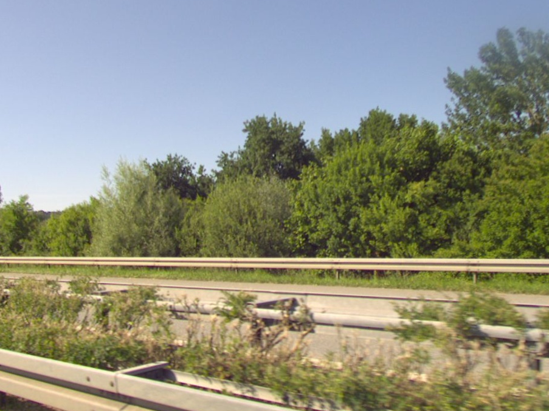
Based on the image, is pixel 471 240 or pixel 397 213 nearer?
pixel 471 240

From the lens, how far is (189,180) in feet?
177

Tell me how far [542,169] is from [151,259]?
1574cm

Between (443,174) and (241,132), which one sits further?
(241,132)

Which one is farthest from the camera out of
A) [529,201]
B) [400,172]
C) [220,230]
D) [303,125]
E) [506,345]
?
[303,125]

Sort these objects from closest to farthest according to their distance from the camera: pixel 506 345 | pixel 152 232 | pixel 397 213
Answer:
pixel 506 345
pixel 397 213
pixel 152 232

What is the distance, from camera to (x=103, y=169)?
92.6ft

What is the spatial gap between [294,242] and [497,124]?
13292mm

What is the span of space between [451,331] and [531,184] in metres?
15.9

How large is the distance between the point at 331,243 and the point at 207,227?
622cm

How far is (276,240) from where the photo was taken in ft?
76.1

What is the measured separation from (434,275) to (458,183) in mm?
3614

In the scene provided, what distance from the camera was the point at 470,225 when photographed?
63.2 feet

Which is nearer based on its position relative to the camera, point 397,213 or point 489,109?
point 397,213

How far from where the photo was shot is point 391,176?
20.8 meters

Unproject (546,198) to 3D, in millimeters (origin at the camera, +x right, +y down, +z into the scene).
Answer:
(7405, -170, 17194)

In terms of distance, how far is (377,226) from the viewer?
20.7 meters

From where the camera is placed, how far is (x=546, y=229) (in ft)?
56.1

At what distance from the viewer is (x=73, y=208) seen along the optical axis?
116ft

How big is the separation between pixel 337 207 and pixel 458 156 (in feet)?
14.2

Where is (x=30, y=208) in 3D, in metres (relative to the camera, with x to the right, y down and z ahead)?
(-16.40, 0.18, 39.73)

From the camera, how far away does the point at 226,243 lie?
24.9 meters

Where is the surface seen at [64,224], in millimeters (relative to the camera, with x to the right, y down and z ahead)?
(-11974, 1055, 33853)
